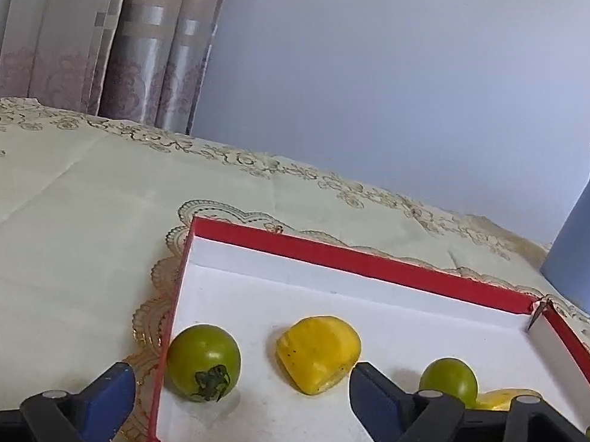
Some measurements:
Which of the image's two halves, right or left, should you print if you want the round green tomato @ x=202, y=355 in the print?
left
In an unaltered print of this photo, which half, left or right, should you tell a friend to check for the round green tomato @ x=202, y=355?
left
